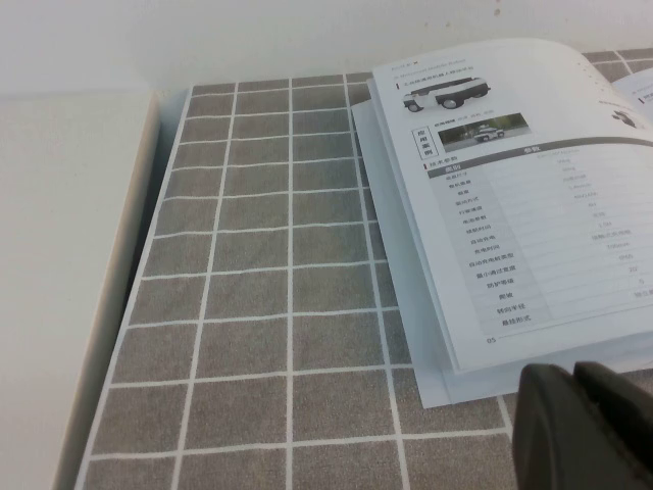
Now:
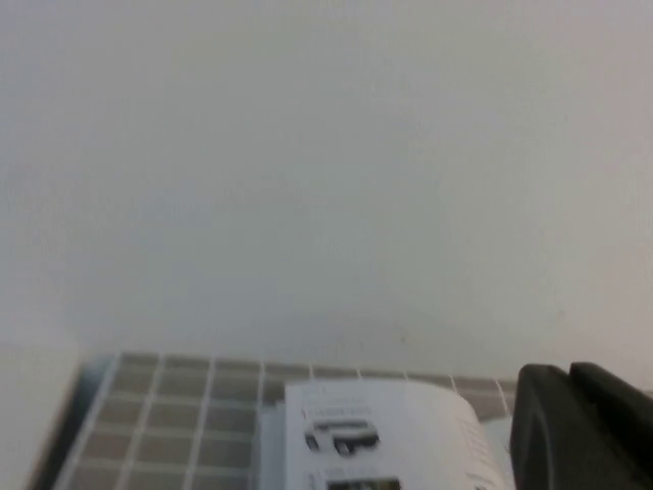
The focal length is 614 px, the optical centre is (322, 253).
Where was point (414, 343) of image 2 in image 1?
[516, 9]
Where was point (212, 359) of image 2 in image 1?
[290, 79]
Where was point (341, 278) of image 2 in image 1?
out of view
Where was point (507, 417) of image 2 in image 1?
[631, 74]
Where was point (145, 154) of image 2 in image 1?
out of view
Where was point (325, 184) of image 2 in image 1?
out of view
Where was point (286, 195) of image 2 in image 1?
out of view
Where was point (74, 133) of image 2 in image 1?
out of view
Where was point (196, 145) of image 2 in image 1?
out of view
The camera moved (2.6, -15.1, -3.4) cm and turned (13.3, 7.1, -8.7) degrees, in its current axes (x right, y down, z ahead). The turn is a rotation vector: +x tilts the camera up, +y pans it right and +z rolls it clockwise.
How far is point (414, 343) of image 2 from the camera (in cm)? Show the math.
Same point in image 1: (516, 9)
Lens distortion: small
With the camera's turn undone = (516, 9) rotated by (-13.3, -7.1, 8.7) degrees = (448, 191)
Parallax in y = 191 - 343 = -152 px
Pixels from centre = 191 - 253 = -62 px
Depth = (focal length * move down - pixels from centre * move ahead) / parallax = (614 * (-15.1) - (-62) * (-3.4)) / (-152) = (-9271.4 - 210.8) / (-152) = -9482.2 / (-152) = 62.4 cm
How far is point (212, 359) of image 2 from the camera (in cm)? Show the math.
Same point in image 1: (290, 79)
Lens distortion: small
With the camera's turn undone = (290, 79) rotated by (-13.3, -7.1, 8.7) degrees = (231, 216)
Parallax in y = 216 - 359 = -143 px
Pixels from centre = 216 - 253 = -37 px
Depth = (focal length * move down - pixels from centre * move ahead) / parallax = (614 * (-15.1) - (-37) * (-3.4)) / (-143) = (-9271.4 - 125.8) / (-143) = -9397.2 / (-143) = 65.7 cm
